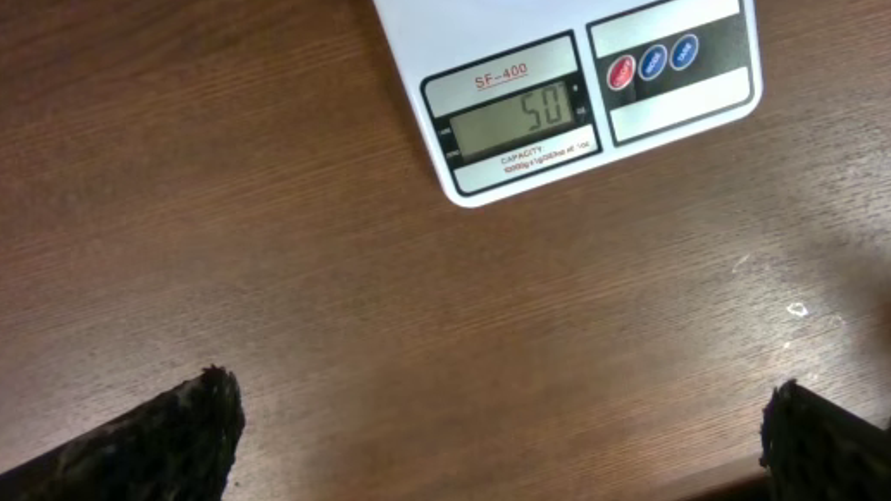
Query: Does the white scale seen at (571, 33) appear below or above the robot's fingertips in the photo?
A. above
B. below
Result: A
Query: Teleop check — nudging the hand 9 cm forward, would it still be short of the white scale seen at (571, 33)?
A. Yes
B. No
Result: A
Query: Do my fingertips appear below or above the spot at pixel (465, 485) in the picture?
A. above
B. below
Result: A
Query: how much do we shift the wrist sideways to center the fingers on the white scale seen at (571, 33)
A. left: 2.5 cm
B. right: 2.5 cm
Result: B
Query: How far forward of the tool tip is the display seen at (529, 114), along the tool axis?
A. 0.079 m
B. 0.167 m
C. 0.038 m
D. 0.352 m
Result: B
